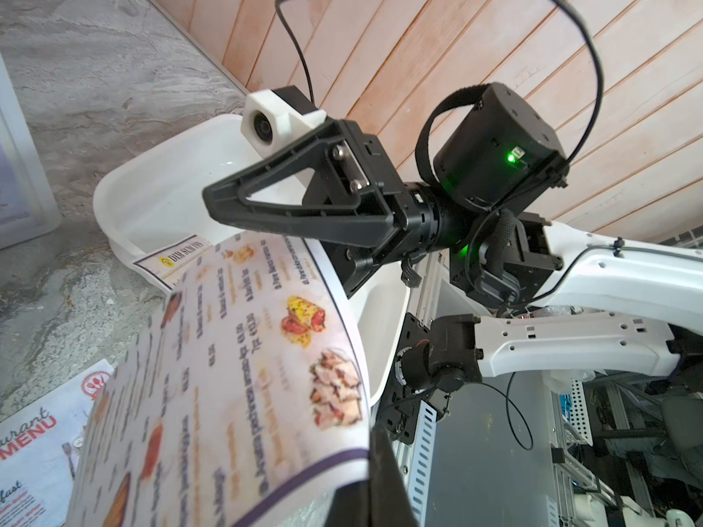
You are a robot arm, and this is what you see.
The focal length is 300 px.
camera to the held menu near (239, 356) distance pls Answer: I'd say 0.104 meters.
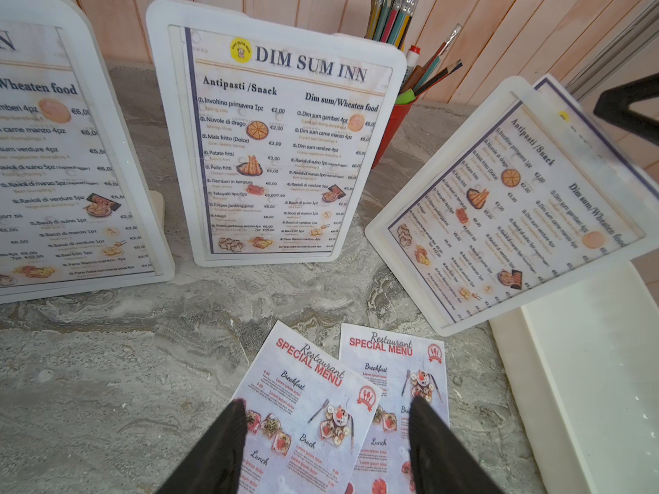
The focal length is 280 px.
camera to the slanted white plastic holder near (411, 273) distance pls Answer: I'd say 0.348 meters.
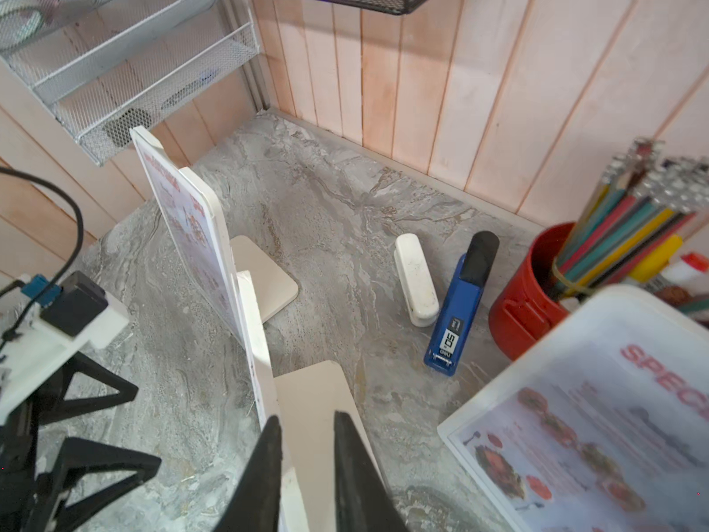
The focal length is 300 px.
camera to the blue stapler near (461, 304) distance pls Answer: I'd say 0.337 meters.
